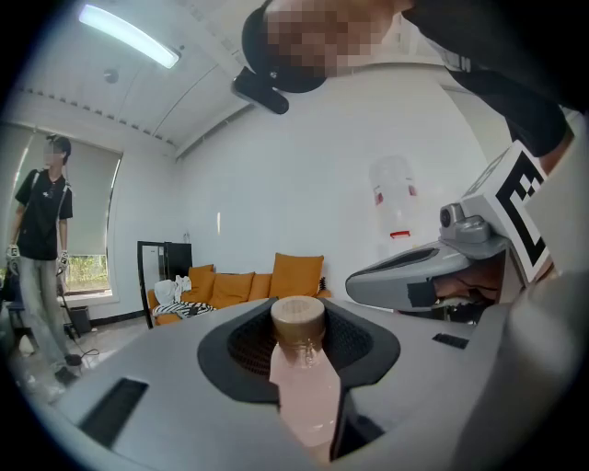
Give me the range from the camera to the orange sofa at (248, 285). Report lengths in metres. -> 1.16 metres
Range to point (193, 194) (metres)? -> 1.95 metres
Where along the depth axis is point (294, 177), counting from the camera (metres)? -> 1.30 metres
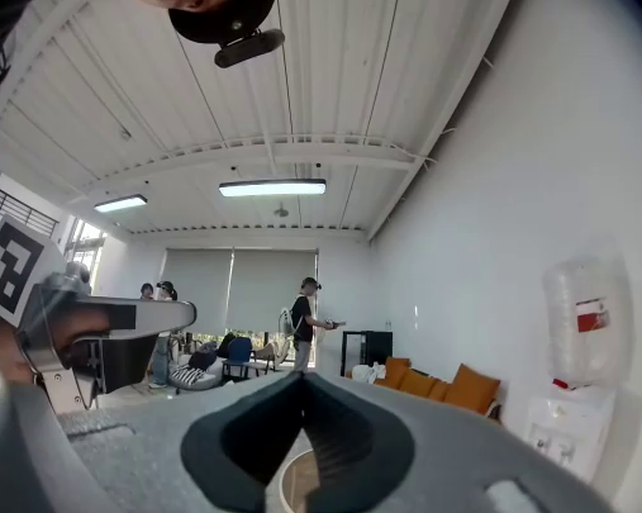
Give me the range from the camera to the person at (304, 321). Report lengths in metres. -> 2.56 metres
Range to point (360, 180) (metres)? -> 2.71 metres
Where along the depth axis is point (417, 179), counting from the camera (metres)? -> 2.38 metres
